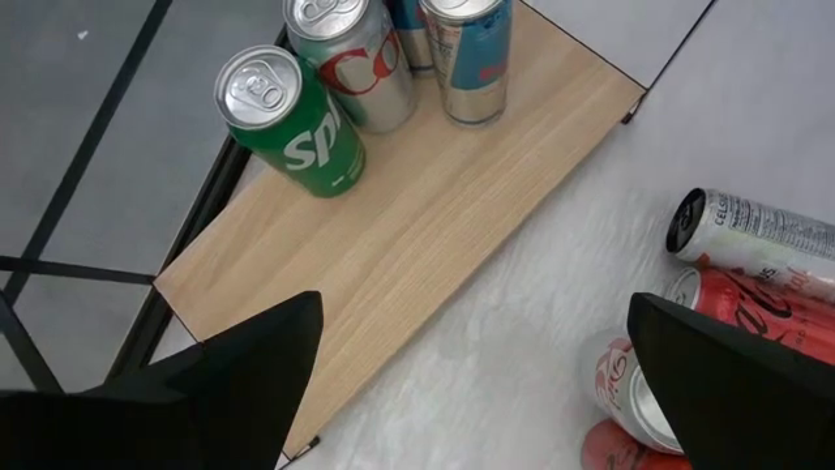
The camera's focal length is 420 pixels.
With image x growing to the right, if the target is the red Coca-Cola can at [770, 311] and the gripper is at the blue-tab can at [467, 24], is the error (target x minus gripper x) positive or negative?
(1) negative (2) positive
(2) positive
Suppose the wrist-camera picture is spun 180 degrees. Of the red Coca-Cola can at [770, 311] or the blue-tab can at [467, 24], which ends up closer to the image's top?
(1) the blue-tab can (2) the red Coca-Cola can
(2) the red Coca-Cola can
Would someone who claims the red Coca-Cola can at [770, 311] lies left of the image centre be mistaken?
(1) no (2) yes
(2) yes
In image terms, which way, left or right, should the gripper shift to go from the blue-tab can at [467, 24] over to the green can at [279, 110]?
(1) right (2) left
(2) left
Suppose the picture is drawn on a screen starting at its top row. Which shows up first, the blue-tab can at [467, 24] or the red Coca-Cola can at [770, 311]?
(1) the blue-tab can (2) the red Coca-Cola can
(1) the blue-tab can
Would the green can at [279, 110] sit on the right once the photo is rotated through 180 degrees?
(1) yes (2) no
(1) yes
